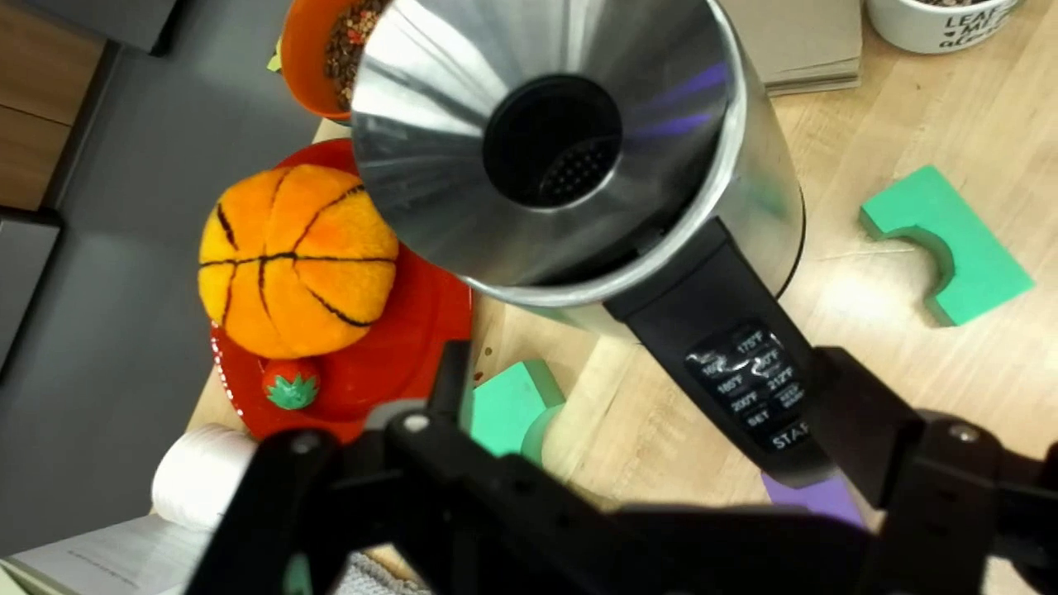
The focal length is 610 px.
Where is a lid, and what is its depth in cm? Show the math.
Position in the image: (538, 104)
Opposite edges: (354, 142), (713, 142)
Size in the image = 713 - 354 = 359 px
Real size: about 9.7 cm
Depth = focal length * real size / size in the image = 610 * 9.7 / 359 = 16.5 cm
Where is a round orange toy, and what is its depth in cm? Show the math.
Position in the image: (299, 240)
Opposite edges: (199, 261), (394, 261)
Size in the image = 394 - 199 = 195 px
Real size: about 13.0 cm
Depth = focal length * real size / size in the image = 610 * 13.0 / 195 = 40.7 cm
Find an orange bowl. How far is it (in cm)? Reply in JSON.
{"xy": [310, 34], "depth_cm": 45.9}
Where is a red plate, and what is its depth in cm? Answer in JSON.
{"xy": [380, 370], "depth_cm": 46.9}
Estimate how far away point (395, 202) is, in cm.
16.9
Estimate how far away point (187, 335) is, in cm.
192.6
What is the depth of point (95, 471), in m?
2.050
